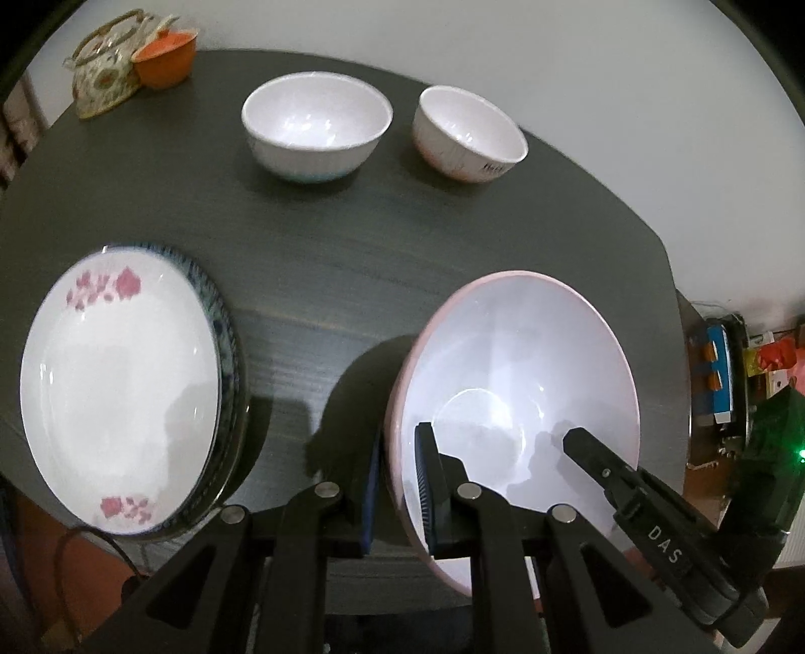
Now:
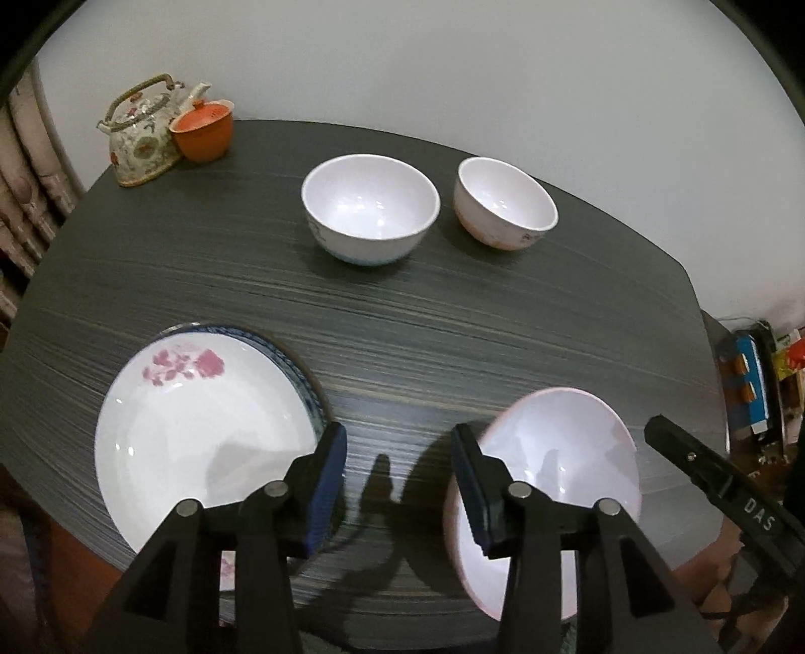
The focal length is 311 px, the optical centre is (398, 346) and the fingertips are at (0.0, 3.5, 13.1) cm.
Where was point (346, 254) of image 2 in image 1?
[284, 170]
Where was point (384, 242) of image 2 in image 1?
[324, 154]
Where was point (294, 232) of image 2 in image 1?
[240, 151]
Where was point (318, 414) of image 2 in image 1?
[227, 334]
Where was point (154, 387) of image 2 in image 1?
[76, 312]
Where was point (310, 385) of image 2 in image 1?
[224, 305]
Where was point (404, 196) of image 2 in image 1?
[355, 113]
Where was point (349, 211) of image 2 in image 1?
[295, 130]
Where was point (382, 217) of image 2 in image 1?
[330, 135]
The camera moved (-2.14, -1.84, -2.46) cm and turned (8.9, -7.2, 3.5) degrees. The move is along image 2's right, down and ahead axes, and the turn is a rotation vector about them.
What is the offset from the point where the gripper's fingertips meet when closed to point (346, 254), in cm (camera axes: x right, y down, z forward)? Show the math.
In image 1: (284, 170)
Lens distortion: too large to triangulate
Estimated depth ≈ 22.9 cm
Right of the camera ≈ -4.0 cm
Down from the camera ≈ -7.0 cm
From the fingertips = (right, down, depth) - fingertips = (-4.0, -7.0, 22.9) - (0.0, 3.5, 13.1) = (-4.0, -10.5, 9.8) cm
Between the fingers? no
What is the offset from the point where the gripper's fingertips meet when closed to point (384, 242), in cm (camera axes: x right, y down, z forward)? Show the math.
In image 1: (324, 154)
Lens distortion: too large to triangulate
Estimated depth ≈ 21.4 cm
Right of the camera ≈ -1.1 cm
Down from the camera ≈ -7.4 cm
From the fingertips = (right, down, depth) - fingertips = (-1.1, -7.4, 21.4) - (0.0, 3.5, 13.1) = (-1.1, -10.9, 8.3) cm
Between the fingers? no
